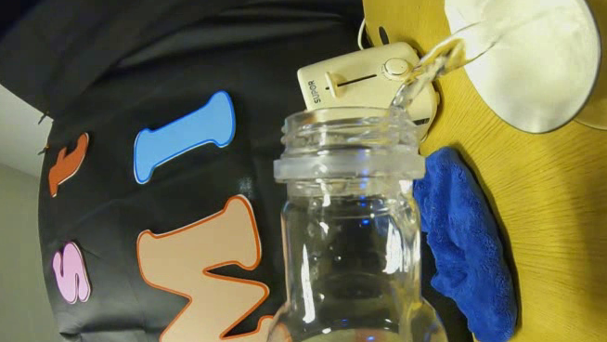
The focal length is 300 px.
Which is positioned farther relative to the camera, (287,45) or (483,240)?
(287,45)

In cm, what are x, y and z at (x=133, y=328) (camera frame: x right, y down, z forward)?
(-40.9, 35.2, 50.3)

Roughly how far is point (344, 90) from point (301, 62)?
264 mm

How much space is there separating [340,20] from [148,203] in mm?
545

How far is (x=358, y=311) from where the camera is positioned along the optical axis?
75 millimetres

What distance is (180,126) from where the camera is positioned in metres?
0.566

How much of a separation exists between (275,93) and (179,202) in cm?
28.9

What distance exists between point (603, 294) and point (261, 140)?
546 mm

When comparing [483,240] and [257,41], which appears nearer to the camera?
[483,240]

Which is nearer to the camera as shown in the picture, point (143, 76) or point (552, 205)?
point (552, 205)

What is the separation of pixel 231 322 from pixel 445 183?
1.449 ft

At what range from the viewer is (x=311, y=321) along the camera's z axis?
79 mm

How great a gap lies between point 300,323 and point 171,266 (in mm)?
525

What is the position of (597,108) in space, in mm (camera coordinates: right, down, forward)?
(130, -48, 87)

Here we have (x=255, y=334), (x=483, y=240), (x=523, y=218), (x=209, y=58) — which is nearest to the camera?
(x=523, y=218)

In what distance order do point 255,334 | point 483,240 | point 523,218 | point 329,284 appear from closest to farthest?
point 329,284 < point 523,218 < point 483,240 < point 255,334

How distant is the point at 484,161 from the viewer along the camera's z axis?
248mm

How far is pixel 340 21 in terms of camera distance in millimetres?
514

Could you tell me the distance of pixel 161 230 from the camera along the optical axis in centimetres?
53.9

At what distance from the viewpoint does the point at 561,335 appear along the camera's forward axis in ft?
0.443

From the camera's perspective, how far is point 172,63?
57.3cm

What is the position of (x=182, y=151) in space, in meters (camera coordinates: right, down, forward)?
(-0.239, -0.054, 0.560)

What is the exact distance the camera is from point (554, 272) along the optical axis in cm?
15.4
